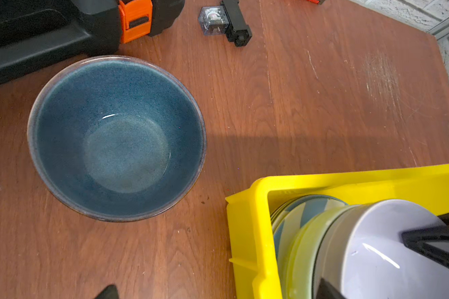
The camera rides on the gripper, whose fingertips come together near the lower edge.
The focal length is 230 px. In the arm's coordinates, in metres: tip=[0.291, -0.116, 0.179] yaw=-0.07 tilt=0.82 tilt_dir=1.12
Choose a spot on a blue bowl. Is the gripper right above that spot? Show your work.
Blue bowl: at (117, 138)
Spot straight below the gripper: (157, 259)
Offset right in the picture ~ -0.053 m
Offset up in the picture ~ 0.120 m
Picture right, in the arm's axes = (cos(yaw), sin(yaw)) = (cos(-0.07), sin(-0.07)) = (0.998, -0.070)
Picture up, in the arm's axes = (-sin(yaw), cos(yaw)) = (0.070, 0.998)
Move = offset right * picture right + offset up * picture up = -0.053 * (0.998, -0.070) + 0.120 * (0.070, 0.998) = (-0.044, 0.123) m
Goal = tip + move = (0.291, -0.116) + (-0.044, 0.123) = (0.247, 0.007) m
Distance to move = sqrt((-0.044)**2 + 0.123**2) = 0.131 m
Lined up (within 0.02 m)? 0.131 >= 0.02, so no
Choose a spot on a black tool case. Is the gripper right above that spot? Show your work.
Black tool case: at (4, 22)
Spot straight below the gripper: (157, 259)
Offset right in the picture ~ -0.153 m
Offset up in the picture ~ 0.194 m
Picture right, in the arm's axes = (cos(yaw), sin(yaw)) = (cos(-0.07), sin(-0.07)) = (0.998, -0.070)
Picture up, in the arm's axes = (-sin(yaw), cos(yaw)) = (0.070, 0.998)
Move = offset right * picture right + offset up * picture up = -0.153 * (0.998, -0.070) + 0.194 * (0.070, 0.998) = (-0.139, 0.204) m
Goal = tip + move = (0.291, -0.116) + (-0.139, 0.204) = (0.152, 0.088) m
Distance to move = sqrt((-0.139)**2 + 0.204**2) = 0.247 m
Lined up (within 0.02 m)? 0.247 >= 0.02, so no
